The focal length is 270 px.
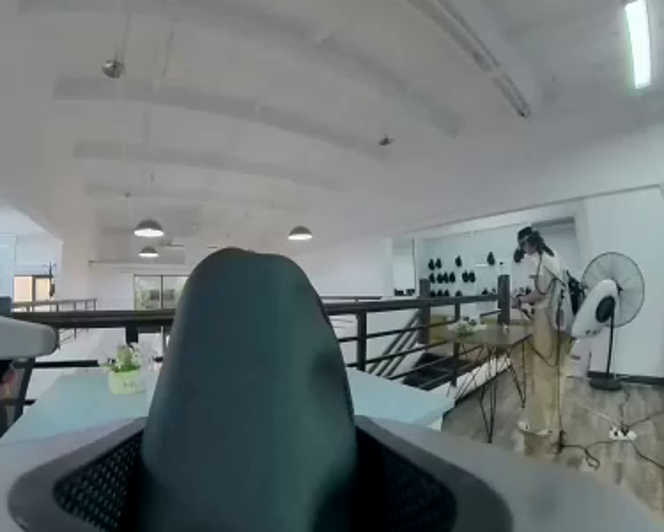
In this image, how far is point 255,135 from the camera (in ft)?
13.98

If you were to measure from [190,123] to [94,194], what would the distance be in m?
3.02

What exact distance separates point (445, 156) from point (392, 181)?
3.915 feet

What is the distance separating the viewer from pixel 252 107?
11.919ft

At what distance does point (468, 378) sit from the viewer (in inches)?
117.66

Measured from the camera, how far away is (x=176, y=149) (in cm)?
410.5

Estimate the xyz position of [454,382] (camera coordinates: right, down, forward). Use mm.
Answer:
(1364, 1198, 2773)

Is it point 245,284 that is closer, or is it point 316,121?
point 245,284

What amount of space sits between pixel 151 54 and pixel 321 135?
2.90 m

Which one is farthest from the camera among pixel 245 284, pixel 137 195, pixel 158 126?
pixel 137 195

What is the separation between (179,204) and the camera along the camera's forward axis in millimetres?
5480

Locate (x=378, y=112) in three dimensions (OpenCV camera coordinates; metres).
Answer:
(0.808, -2.363, 4.042)

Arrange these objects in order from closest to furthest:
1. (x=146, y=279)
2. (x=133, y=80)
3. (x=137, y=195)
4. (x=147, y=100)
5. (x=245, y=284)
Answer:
(x=245, y=284) → (x=133, y=80) → (x=147, y=100) → (x=137, y=195) → (x=146, y=279)

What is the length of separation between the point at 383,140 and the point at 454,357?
2.71 metres

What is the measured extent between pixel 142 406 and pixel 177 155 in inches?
192.85

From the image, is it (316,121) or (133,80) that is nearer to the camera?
(133,80)

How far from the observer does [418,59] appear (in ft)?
9.58

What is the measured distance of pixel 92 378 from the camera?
72.3 cm

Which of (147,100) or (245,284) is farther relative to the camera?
(147,100)

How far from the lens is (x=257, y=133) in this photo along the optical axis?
13.861 feet

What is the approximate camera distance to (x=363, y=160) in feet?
17.88

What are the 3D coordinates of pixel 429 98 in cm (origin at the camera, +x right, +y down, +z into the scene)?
(150.5, -237.4, 366.5)

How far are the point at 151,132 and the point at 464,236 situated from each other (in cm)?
663.7
